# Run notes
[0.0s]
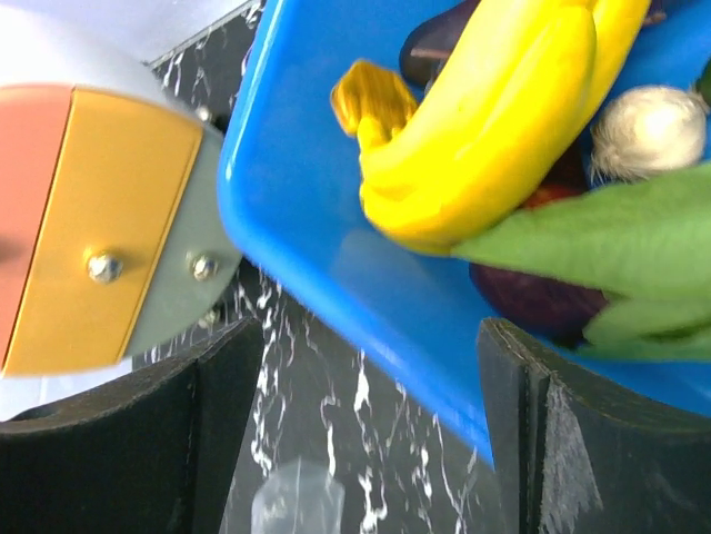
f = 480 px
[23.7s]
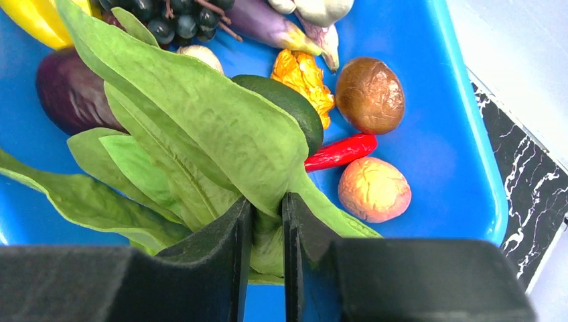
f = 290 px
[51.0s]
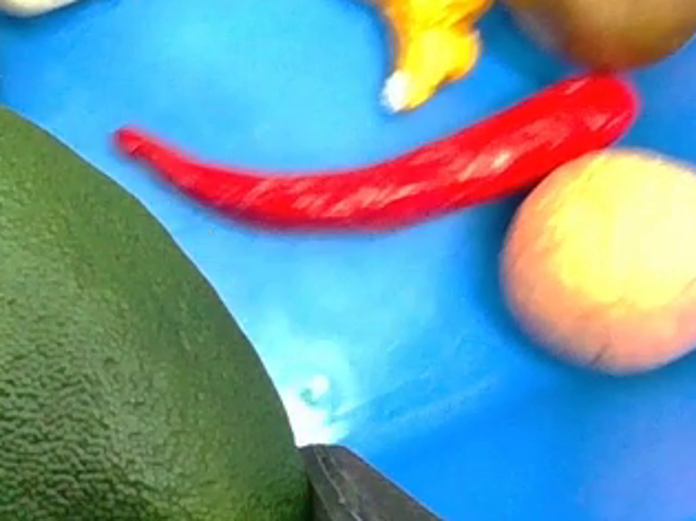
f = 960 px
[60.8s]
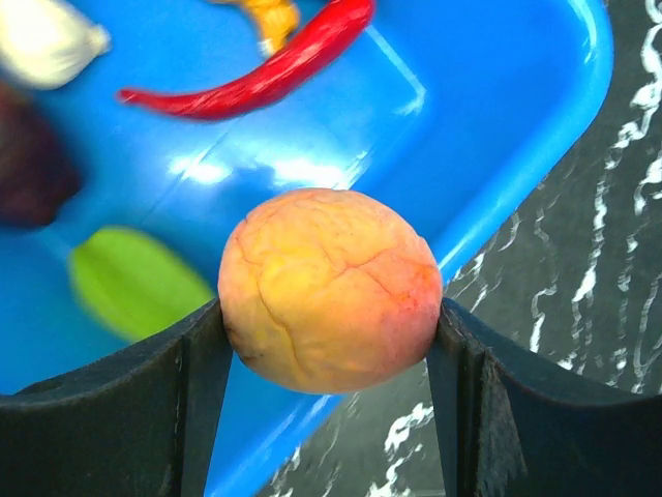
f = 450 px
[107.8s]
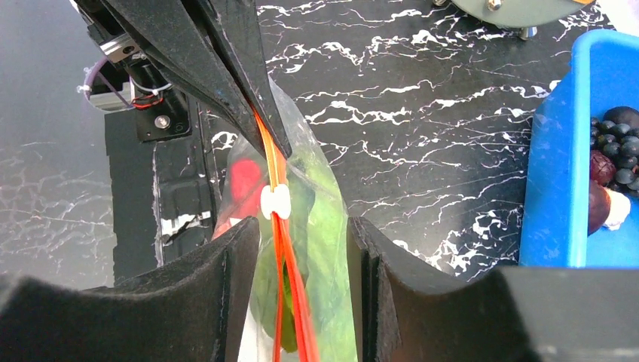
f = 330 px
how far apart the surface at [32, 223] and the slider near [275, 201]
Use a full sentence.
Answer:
The distance of the surface at [32, 223] from the slider near [275, 201] is about 16.3 inches.
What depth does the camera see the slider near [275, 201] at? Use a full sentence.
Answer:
In camera coordinates, the slider near [275, 201] has a depth of 5.7 inches.
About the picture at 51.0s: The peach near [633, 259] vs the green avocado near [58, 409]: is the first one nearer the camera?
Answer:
No.
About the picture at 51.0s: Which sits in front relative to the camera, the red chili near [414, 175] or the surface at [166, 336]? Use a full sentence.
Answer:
Between the red chili near [414, 175] and the surface at [166, 336], the lens is nearest to the surface at [166, 336].
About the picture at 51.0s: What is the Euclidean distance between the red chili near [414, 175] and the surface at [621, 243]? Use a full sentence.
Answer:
The real-world distance between the red chili near [414, 175] and the surface at [621, 243] is approximately 2.4 inches.
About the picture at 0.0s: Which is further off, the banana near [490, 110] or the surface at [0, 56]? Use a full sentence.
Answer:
Comparing the banana near [490, 110] with the surface at [0, 56], the object at greater depth is the surface at [0, 56].
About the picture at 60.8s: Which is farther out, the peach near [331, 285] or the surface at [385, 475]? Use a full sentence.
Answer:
Of the two, the peach near [331, 285] and the surface at [385, 475], the farther is the surface at [385, 475].
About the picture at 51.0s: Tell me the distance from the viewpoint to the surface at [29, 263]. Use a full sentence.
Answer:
Along the camera's viewing axis, the surface at [29, 263] is 4.2 inches out.
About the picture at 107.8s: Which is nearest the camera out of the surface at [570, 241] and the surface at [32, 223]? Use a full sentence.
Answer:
Between the surface at [570, 241] and the surface at [32, 223], the lens is nearest to the surface at [570, 241].
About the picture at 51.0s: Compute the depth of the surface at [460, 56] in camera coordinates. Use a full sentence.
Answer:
Measured from the camera, the surface at [460, 56] is 12.6 inches away.
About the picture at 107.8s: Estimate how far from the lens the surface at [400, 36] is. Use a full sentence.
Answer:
The surface at [400, 36] sits 20.6 inches from the camera.
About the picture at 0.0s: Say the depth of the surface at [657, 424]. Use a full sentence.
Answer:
The camera sees the surface at [657, 424] at a depth of 2.3 inches.
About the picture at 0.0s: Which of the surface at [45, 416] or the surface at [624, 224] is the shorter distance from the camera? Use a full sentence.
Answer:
Of the surface at [45, 416] and the surface at [624, 224], the one in front from the camera's view is the surface at [45, 416].
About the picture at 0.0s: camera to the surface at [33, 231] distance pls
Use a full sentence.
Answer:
The surface at [33, 231] appears at a camera distance of 12.4 inches.
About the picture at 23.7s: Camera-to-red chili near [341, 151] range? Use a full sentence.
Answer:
The red chili near [341, 151] has a depth from the camera of 11.3 inches.
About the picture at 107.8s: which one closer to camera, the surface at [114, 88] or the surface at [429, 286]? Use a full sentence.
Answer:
Of the two, the surface at [114, 88] and the surface at [429, 286], the one nearest the camera is the surface at [429, 286].
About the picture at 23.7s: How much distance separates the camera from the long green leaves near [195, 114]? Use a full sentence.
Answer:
The camera's distance to the long green leaves near [195, 114] comes out to 5.2 inches.
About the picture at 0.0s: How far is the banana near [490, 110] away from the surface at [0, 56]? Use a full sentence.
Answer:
In the real scene, the banana near [490, 110] and the surface at [0, 56] are separated by 11.6 inches, point to point.
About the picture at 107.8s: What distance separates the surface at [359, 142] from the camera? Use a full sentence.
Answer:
The camera depth at the surface at [359, 142] is 17.9 inches.
